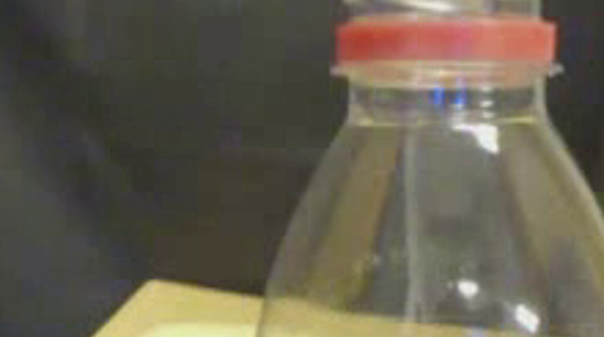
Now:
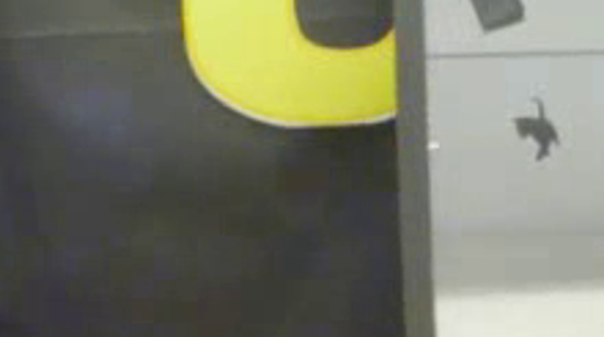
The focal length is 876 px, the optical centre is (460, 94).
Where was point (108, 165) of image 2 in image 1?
out of view
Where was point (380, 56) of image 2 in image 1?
out of view
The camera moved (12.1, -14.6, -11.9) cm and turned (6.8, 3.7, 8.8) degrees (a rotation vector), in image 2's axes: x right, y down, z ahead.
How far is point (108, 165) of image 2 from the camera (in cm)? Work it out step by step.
In image 1: out of view, so can't triangulate
Depth: about 82.2 cm
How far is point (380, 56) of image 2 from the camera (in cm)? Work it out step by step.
In image 1: out of view, so can't triangulate
Depth: about 84.3 cm
